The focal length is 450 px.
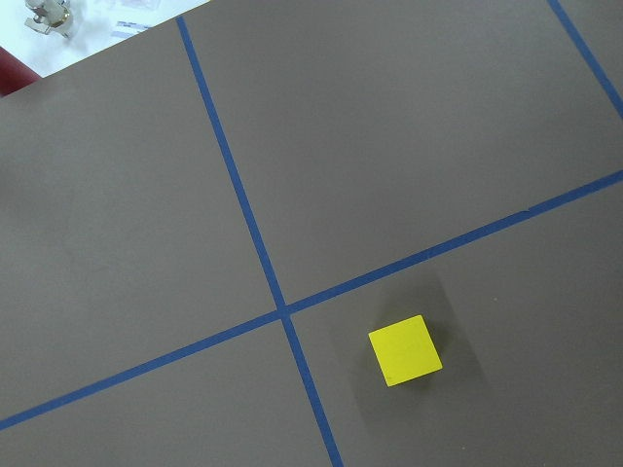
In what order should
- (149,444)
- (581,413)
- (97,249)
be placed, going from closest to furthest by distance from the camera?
(581,413) < (149,444) < (97,249)

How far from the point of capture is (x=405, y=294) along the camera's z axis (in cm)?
45.8

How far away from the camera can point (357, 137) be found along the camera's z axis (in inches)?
19.74

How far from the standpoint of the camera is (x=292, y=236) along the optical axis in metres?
0.490

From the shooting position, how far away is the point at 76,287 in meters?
0.519

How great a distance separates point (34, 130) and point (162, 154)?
0.603 feet

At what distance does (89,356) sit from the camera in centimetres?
49.8

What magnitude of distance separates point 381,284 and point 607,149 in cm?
26.7

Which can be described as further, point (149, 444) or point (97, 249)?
point (97, 249)

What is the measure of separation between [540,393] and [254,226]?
0.328 metres

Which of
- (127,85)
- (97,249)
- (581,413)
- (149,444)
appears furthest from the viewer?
(127,85)

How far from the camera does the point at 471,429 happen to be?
1.386 ft

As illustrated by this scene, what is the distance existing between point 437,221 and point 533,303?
0.121m

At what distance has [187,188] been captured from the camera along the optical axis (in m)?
0.522

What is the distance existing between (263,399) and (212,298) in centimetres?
11.8

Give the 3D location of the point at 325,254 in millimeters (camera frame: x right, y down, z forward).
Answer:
(15, 20, 480)

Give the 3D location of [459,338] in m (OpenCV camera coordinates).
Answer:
(0.145, 0.100, 0.441)

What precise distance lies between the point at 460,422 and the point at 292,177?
0.987 ft

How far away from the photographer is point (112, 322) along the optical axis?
1.647 feet

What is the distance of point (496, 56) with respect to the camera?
1.622 ft

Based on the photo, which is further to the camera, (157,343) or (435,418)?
(157,343)

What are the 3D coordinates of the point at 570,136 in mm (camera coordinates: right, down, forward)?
(267, -102, 464)

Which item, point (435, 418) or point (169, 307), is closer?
point (435, 418)
